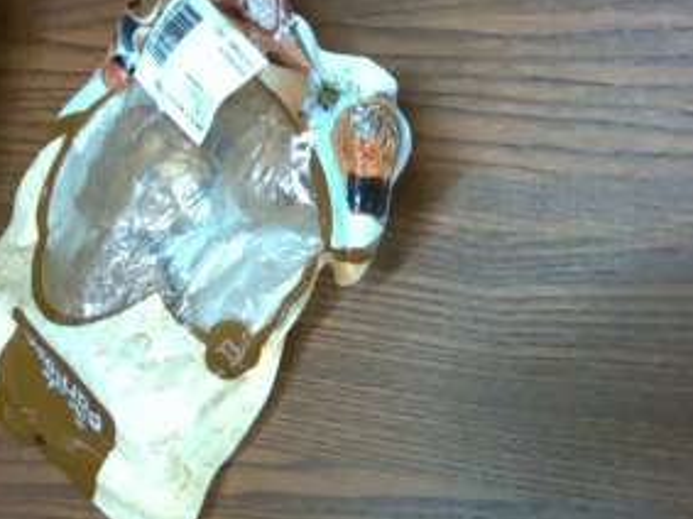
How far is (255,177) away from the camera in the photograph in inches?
10.78

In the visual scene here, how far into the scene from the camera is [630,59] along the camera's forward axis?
0.264 metres

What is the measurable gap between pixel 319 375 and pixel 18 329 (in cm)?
13.0

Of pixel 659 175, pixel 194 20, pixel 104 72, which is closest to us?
pixel 659 175

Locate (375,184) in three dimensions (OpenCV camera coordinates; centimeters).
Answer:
(0.9, -2.3, 25.6)

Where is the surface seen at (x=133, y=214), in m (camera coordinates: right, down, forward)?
(-0.080, -0.017, 0.294)

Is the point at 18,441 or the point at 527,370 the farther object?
the point at 18,441

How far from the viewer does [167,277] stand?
0.955 feet

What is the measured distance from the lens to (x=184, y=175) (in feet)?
0.932

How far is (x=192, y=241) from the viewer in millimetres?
287

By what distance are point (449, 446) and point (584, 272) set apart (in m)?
0.077

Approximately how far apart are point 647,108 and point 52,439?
0.850 ft

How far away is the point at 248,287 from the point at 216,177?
0.132ft

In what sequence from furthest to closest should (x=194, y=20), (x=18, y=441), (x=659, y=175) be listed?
(x=18, y=441)
(x=194, y=20)
(x=659, y=175)

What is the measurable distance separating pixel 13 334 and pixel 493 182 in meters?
0.204

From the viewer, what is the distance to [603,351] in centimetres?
26.8

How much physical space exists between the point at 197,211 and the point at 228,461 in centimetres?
10.3

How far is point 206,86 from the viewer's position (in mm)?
279

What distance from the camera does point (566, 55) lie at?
10.65 inches

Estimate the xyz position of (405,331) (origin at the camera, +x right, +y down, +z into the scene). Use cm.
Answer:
(2.1, 2.6, 28.9)

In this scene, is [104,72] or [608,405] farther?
[104,72]

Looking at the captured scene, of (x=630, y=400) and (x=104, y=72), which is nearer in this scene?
(x=630, y=400)

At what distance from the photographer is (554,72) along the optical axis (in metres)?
0.272
